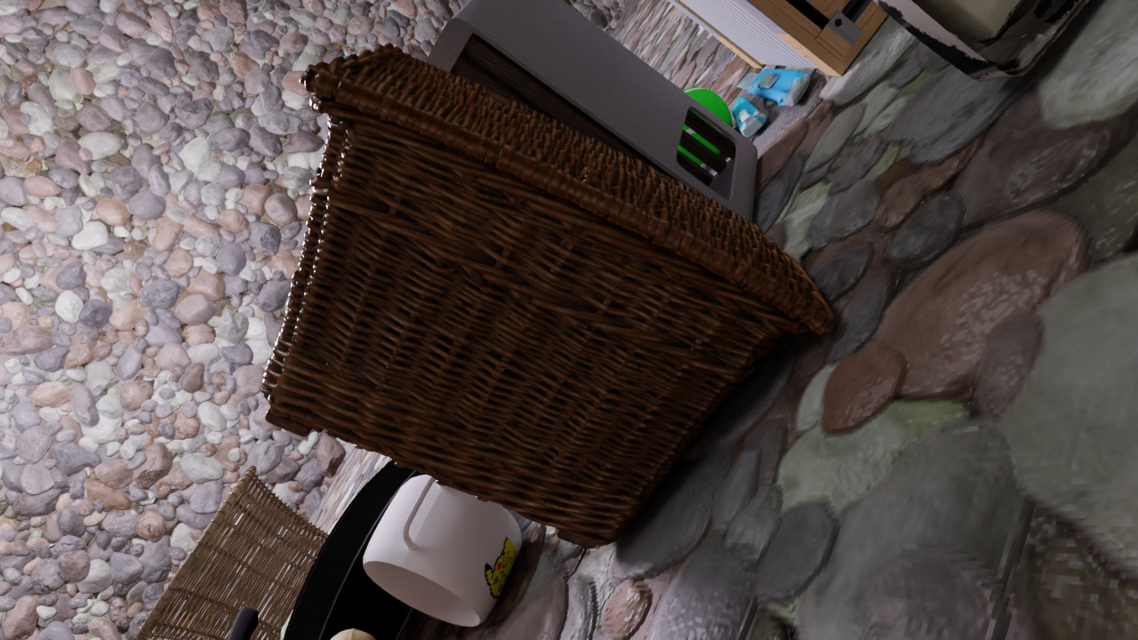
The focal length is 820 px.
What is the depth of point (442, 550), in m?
0.511
